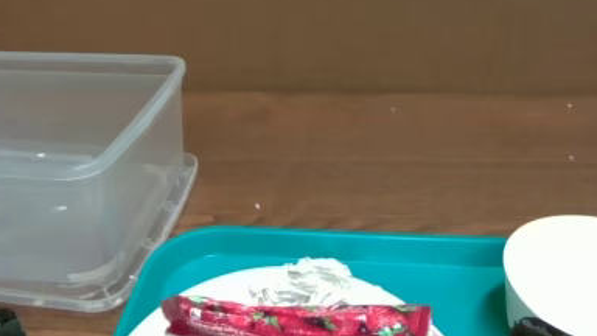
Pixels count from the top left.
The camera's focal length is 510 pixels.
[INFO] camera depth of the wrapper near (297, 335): 0.244 meters
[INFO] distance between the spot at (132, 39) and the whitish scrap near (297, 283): 0.429 meters
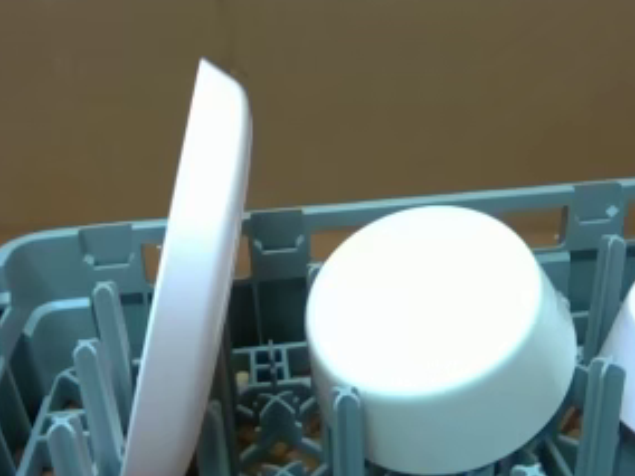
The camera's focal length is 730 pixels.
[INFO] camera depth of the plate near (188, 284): 0.213 meters
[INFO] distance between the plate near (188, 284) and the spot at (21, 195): 0.505 meters
